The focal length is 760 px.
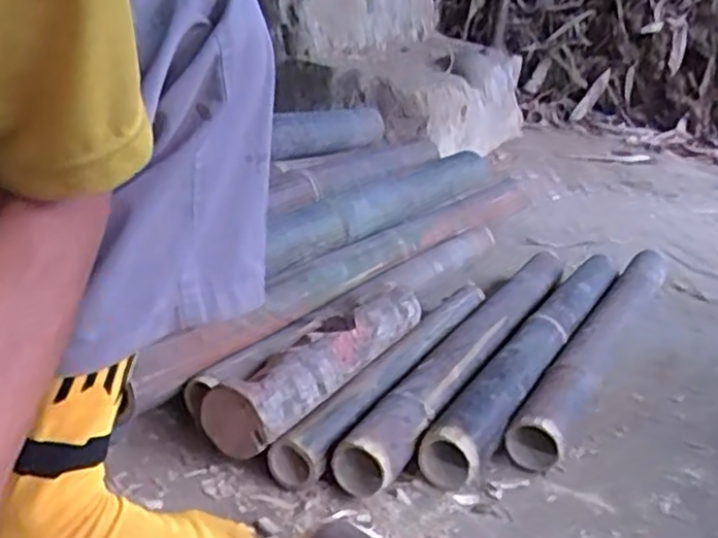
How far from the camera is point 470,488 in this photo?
70.5 centimetres

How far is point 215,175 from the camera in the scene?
1.696 feet

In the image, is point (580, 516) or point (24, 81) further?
point (580, 516)

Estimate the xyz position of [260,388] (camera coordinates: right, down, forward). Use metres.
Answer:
(-0.087, 0.105, 0.674)

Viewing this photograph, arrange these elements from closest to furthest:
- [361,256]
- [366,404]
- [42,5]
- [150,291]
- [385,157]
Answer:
[42,5] → [150,291] → [366,404] → [361,256] → [385,157]

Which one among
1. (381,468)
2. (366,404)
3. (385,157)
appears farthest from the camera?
(385,157)

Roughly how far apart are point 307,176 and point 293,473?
21.54 inches

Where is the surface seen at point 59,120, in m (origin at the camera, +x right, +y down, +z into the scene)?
(-0.122, -0.061, 0.314)

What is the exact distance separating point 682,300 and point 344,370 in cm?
78.0

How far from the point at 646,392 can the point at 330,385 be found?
413 mm

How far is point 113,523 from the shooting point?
1.740ft

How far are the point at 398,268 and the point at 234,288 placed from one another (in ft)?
1.792

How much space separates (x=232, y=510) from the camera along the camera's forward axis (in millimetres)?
660

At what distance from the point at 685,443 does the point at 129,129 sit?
709 millimetres

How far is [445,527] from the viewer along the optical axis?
0.659 metres

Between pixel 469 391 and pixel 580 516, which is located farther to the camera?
pixel 469 391

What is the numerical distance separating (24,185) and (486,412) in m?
0.511

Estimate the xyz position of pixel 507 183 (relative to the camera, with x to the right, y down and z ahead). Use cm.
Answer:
(30.5, -17.5, 155.4)

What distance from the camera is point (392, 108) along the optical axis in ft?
5.776

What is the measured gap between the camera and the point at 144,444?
727 millimetres

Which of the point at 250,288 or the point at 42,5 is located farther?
the point at 250,288

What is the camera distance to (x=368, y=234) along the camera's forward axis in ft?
3.624

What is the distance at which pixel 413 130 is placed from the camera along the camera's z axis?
5.779ft
